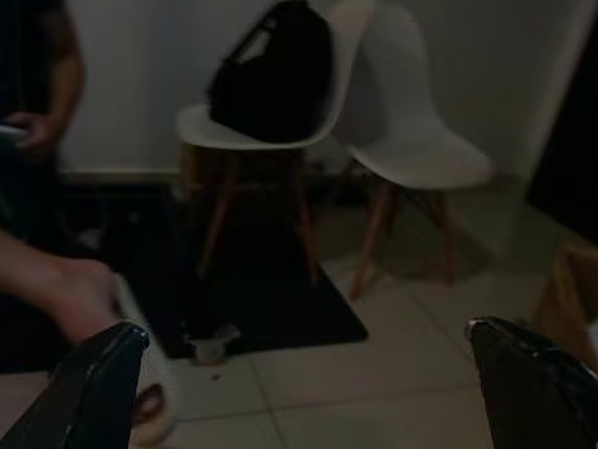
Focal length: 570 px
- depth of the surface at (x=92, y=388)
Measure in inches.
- About 3.1 in from the camera.
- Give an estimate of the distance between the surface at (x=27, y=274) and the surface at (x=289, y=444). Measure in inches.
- Looks like 25.0 in.
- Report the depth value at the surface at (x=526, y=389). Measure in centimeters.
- 8.7 cm or so.
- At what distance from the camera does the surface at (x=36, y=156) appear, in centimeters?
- It's roughly 97.4 cm from the lens.
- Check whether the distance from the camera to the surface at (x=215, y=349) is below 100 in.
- Yep.
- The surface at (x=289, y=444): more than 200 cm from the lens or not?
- Nope.
